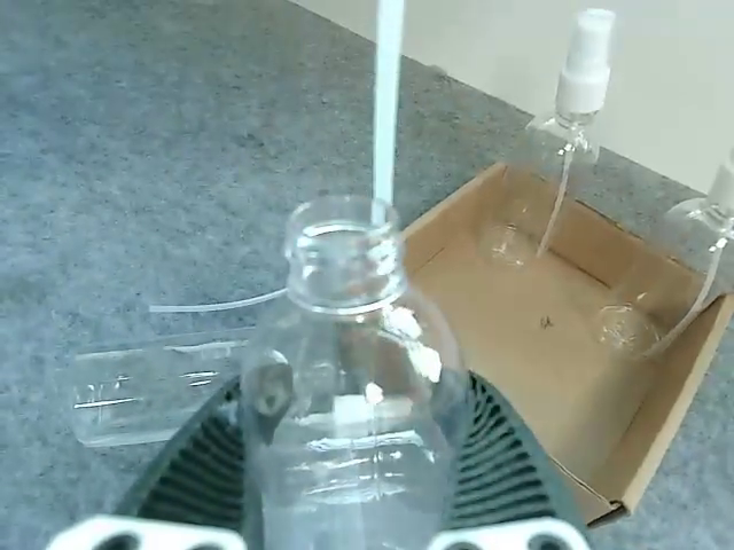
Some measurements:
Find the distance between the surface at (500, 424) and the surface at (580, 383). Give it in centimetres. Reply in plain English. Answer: Measured in 3D, the distance from the surface at (500, 424) to the surface at (580, 383) is 19.4 centimeters.
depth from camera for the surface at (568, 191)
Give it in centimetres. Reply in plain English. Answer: The surface at (568, 191) is at a depth of 28.5 centimeters.
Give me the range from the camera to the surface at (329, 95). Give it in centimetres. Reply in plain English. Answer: The surface at (329, 95) has a depth from the camera of 42.0 centimeters.
